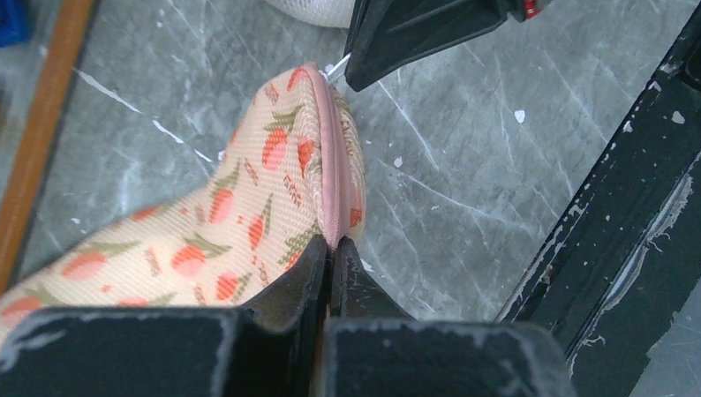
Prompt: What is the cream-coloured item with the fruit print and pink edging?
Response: It looks like a fabric pouch or folded cloth with a pink trim.

Prompt: Say whether the grey tabletop located at (474, 161) is located less than 25 inches from the camera that shot this.
Response: Yes

Prompt: If I'm looking through this camera, how far away is the spot at pixel (147, 206), in inches?
Response: 12.0 inches

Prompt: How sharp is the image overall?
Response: Somewhat soft, with blurry edges.

Prompt: Tell me the distance between the camera and the spot at pixel (602, 330). [inches]
Response: 11.7 inches

Prompt: How far is the spot at pixel (622, 245) from me, looking through this camera, in inches?
Response: 11.9 inches

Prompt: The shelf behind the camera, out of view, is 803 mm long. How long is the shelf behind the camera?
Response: The shelf behind the camera is 803 mm long.

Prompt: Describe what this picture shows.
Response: Dark gripper jaws hold the pink edge of a fruit-patterned fabric item over a grey marbled surface, with another black gripper-like tool near its far end.

